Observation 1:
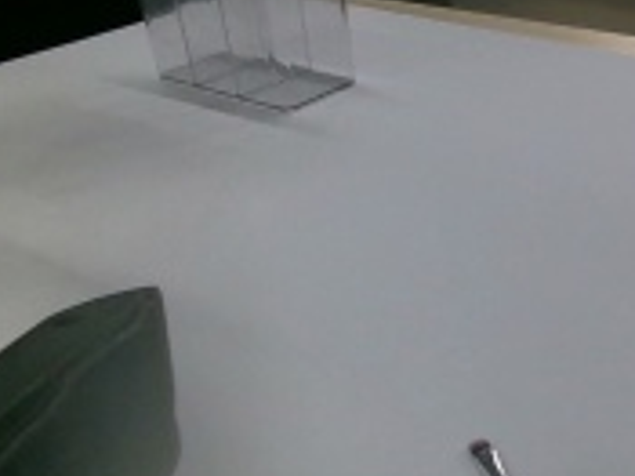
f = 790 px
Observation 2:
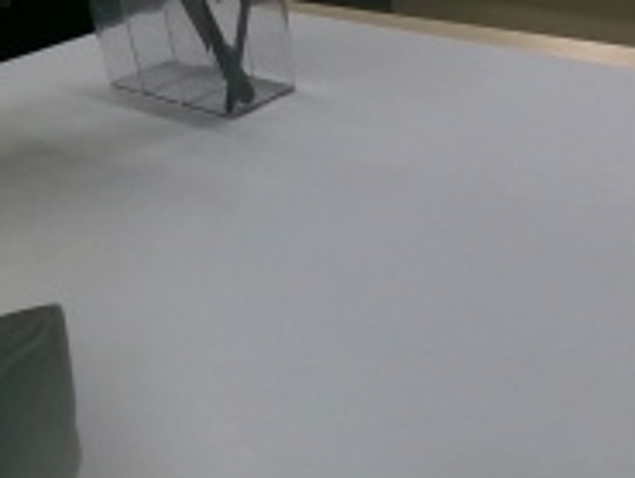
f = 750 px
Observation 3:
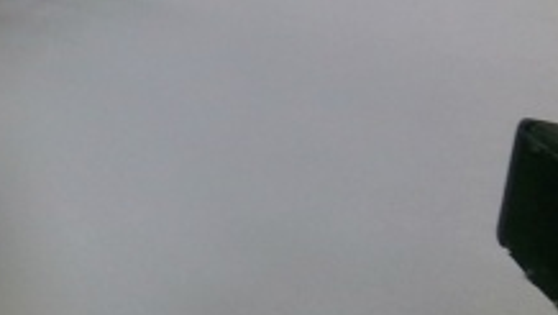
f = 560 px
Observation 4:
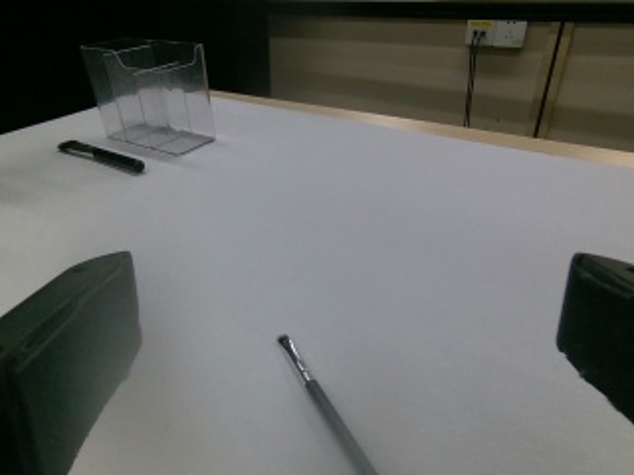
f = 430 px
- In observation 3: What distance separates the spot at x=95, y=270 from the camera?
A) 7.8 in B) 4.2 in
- A)
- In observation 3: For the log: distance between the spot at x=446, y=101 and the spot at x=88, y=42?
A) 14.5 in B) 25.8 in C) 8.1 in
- C)
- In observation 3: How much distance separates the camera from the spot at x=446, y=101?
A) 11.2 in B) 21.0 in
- A)
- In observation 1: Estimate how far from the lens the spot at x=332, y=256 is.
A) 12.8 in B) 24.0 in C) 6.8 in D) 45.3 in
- A)
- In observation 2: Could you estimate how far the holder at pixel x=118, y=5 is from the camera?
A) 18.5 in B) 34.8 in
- A)
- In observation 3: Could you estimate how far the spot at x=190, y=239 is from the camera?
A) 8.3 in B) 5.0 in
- A)
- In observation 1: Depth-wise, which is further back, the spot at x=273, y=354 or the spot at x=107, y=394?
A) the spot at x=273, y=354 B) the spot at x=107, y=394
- A)
